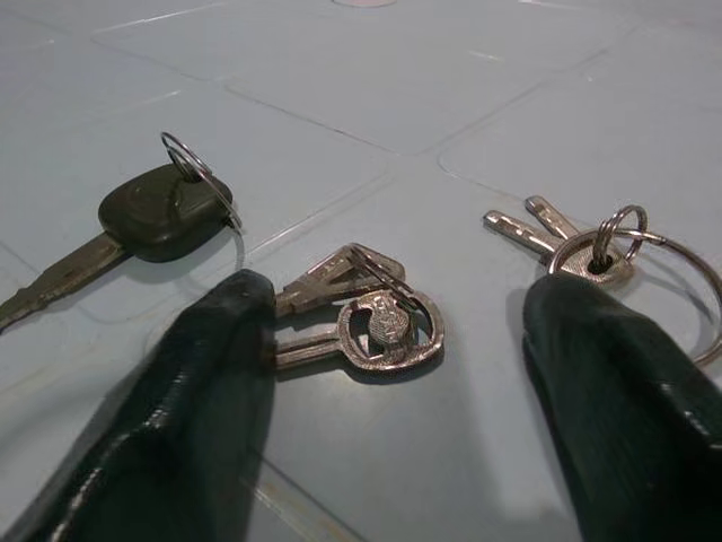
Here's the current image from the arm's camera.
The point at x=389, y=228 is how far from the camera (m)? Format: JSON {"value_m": 0.136}
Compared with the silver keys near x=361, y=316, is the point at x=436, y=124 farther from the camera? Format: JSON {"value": true}
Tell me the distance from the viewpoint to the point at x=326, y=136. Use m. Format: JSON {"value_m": 0.180}
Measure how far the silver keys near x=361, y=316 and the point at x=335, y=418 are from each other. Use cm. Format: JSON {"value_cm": 2.6}
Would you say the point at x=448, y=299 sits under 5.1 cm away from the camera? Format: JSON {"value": false}
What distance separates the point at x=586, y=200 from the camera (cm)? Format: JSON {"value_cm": 14.5}
